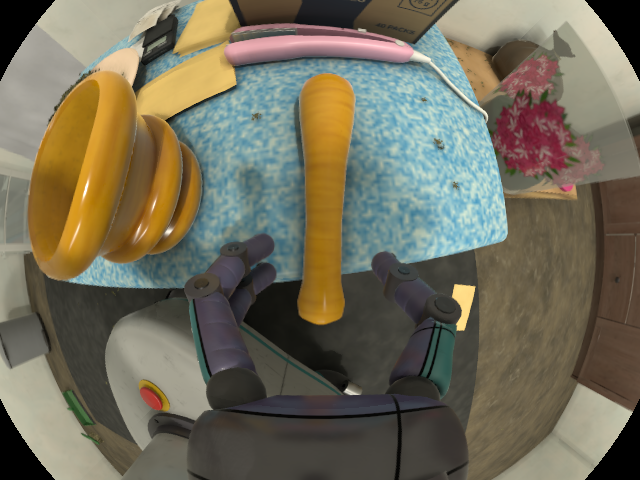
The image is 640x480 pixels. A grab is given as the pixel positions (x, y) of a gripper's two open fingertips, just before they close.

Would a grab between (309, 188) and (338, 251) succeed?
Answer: No

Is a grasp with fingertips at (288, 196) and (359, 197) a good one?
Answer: Yes

